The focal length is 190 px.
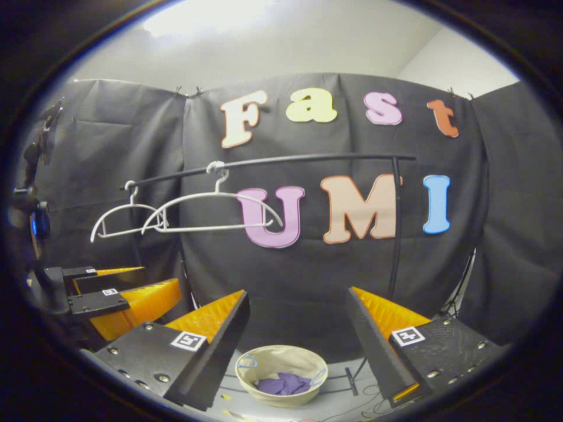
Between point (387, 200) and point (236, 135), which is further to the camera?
point (236, 135)

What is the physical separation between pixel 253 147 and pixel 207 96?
0.501 meters

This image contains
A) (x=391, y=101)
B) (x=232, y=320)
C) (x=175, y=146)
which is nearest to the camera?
(x=232, y=320)

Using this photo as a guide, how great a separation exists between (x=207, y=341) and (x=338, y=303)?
844 millimetres

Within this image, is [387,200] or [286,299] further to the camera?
[286,299]

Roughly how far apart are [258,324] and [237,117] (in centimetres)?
117.9

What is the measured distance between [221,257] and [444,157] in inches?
45.87

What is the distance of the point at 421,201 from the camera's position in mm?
630

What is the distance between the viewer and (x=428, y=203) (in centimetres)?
62.0

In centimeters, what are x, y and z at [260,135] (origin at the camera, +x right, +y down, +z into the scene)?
(-9.5, -37.3, 75.7)

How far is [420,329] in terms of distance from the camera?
2.31 inches

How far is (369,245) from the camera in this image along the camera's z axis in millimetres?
699

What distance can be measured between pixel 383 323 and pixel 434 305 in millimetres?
1058

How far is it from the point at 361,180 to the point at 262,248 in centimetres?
52.2

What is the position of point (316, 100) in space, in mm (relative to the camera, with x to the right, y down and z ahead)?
(144, -563, 693)

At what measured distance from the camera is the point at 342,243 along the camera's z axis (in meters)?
0.723

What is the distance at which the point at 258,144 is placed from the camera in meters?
0.761

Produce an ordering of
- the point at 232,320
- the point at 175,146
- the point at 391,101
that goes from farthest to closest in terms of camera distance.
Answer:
the point at 175,146
the point at 391,101
the point at 232,320

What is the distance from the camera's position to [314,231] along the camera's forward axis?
2.448 feet

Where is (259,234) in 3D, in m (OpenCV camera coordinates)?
(-0.095, 0.113, 0.798)

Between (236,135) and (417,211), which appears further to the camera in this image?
(236,135)

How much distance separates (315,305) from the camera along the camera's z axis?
0.761m

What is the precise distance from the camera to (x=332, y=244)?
734 millimetres
